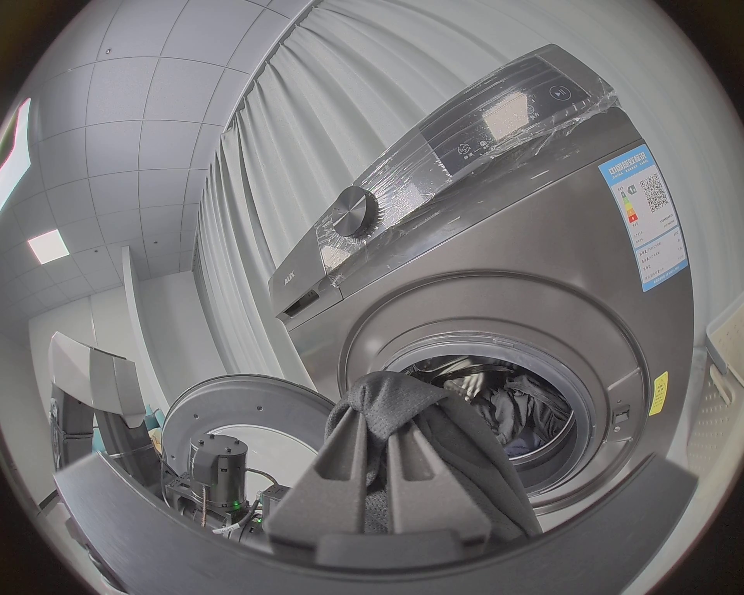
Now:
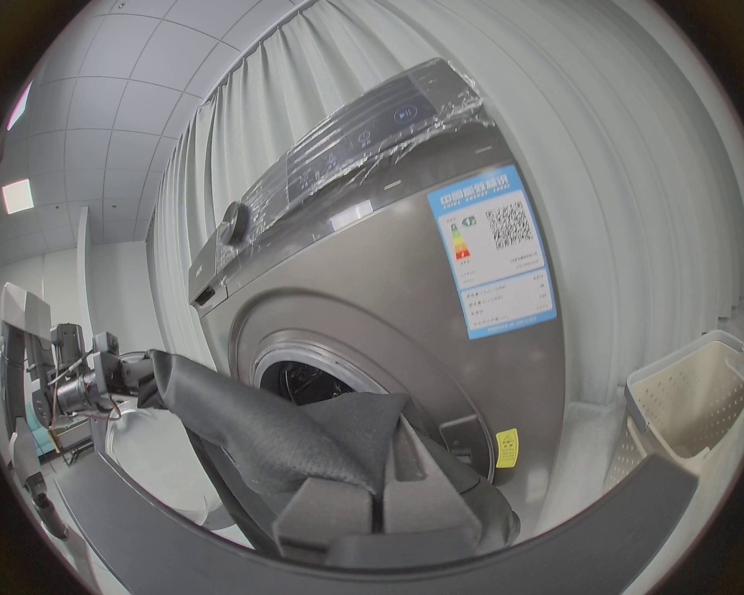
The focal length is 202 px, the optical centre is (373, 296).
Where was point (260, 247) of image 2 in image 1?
[403, 232]
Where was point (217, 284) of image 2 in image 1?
[326, 286]
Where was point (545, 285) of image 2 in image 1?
[679, 240]
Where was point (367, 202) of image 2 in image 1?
[546, 172]
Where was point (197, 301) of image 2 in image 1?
[286, 312]
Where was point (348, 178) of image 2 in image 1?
[524, 148]
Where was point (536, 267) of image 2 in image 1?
[673, 226]
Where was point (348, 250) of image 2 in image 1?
[533, 221]
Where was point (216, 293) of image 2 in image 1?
[322, 297]
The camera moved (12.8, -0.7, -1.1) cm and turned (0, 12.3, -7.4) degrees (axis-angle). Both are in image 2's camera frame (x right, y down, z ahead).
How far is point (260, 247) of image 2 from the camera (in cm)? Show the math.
Same point in image 1: (403, 232)
Lens distortion: too large to triangulate
Estimated depth ≈ 21.4 cm
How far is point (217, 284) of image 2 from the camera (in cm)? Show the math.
Same point in image 1: (326, 286)
Lens distortion: too large to triangulate
Estimated depth ≈ 27.9 cm
